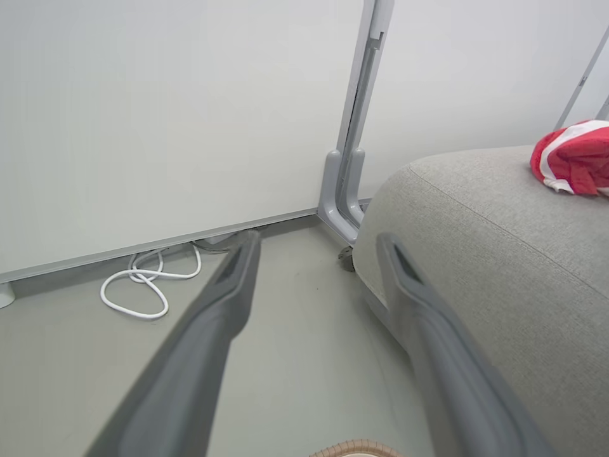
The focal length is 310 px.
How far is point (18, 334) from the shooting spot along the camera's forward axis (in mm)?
550

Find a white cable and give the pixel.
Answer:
(138, 292)

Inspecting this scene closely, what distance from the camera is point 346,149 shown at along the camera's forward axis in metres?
0.767

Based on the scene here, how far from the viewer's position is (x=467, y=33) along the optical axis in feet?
2.319

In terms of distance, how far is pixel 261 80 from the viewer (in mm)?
569

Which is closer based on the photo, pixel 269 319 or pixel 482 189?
pixel 482 189

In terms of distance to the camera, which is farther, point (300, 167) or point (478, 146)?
point (478, 146)

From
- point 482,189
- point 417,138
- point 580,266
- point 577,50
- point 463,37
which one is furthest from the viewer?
point 577,50

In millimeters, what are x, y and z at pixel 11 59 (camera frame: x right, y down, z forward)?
(-379, -218, 400)

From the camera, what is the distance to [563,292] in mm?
293

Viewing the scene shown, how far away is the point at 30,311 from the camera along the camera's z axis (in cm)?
58.8

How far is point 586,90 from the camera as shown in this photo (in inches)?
40.77

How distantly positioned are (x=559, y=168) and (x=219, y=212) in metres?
0.614

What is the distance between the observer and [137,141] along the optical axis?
0.532m

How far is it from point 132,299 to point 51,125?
337 mm

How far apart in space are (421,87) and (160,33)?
591 mm

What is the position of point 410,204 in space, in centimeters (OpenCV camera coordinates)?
(15.8, -3.7, 45.2)

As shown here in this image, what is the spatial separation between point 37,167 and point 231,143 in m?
0.303
